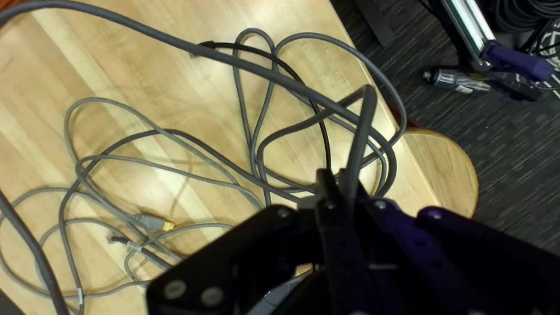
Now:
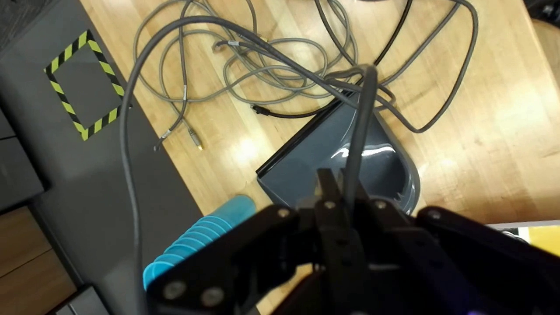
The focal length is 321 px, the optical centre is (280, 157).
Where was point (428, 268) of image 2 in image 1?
on the gripper
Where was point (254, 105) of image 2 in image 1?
hidden
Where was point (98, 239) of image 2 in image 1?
out of view
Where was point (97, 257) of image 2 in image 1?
out of view
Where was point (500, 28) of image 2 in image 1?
hidden
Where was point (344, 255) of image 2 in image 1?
on the gripper
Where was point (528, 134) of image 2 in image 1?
hidden
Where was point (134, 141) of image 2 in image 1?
hidden
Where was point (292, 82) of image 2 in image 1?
hidden
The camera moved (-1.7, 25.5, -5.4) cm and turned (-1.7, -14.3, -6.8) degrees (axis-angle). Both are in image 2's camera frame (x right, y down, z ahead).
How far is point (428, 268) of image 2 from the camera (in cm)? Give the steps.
Same point in image 1: it moves with the camera, so can't triangulate
Estimated depth ≈ 8.5 cm
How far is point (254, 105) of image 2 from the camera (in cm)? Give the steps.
Same point in image 1: hidden, so can't triangulate
Estimated depth ≈ 54.1 cm
